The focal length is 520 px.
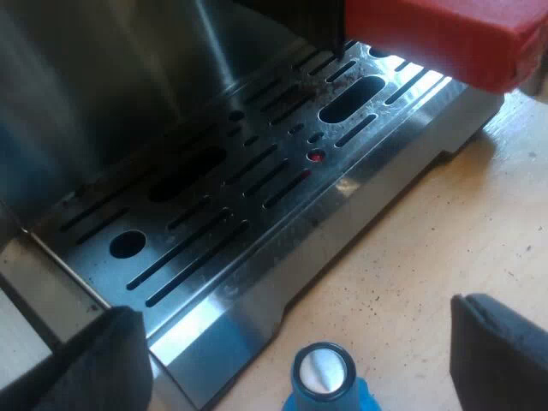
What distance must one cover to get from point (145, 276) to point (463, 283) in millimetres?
174

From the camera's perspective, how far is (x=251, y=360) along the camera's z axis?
280 millimetres

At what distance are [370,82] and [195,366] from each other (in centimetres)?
21.4

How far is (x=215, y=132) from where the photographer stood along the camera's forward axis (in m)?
0.328

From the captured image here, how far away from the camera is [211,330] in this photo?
239 millimetres

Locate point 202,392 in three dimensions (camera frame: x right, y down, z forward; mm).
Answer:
(-37, 83, 248)

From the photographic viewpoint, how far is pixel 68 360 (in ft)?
0.299

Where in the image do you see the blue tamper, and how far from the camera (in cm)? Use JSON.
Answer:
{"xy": [326, 382], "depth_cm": 19.4}

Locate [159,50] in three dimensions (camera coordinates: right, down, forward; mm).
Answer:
(-71, -99, 306)

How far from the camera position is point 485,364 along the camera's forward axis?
0.101m

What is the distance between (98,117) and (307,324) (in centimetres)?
16.5

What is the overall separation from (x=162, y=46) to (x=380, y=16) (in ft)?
0.684

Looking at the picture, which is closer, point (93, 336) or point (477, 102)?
point (93, 336)

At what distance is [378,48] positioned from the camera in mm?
134

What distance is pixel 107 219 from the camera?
28.5cm

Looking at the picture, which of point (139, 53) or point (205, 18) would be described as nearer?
point (139, 53)

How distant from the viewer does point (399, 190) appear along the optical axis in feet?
1.038

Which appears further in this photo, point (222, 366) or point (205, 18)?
point (205, 18)
